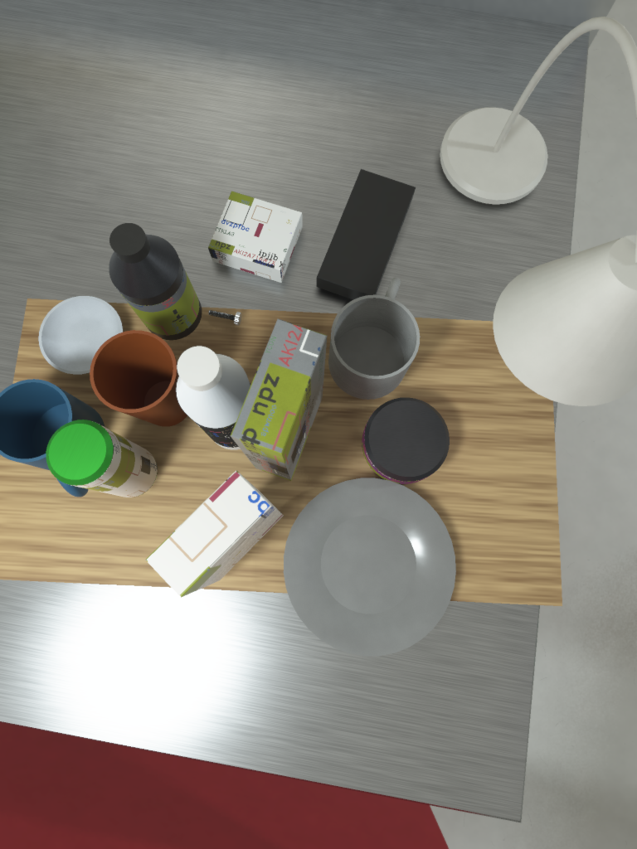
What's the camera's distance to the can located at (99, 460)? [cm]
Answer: Approx. 42.4 cm
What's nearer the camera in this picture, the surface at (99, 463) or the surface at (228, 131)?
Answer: The surface at (99, 463)
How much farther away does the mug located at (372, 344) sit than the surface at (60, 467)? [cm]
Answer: Approx. 16.2 cm
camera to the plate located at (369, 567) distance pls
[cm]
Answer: Approx. 53.6 cm
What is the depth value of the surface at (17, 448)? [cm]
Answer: Approx. 52.1 cm
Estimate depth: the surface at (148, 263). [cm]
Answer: Approx. 46.5 cm
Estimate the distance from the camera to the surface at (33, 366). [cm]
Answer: Approx. 57.9 cm
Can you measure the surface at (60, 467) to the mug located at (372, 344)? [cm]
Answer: Approx. 33.0 cm
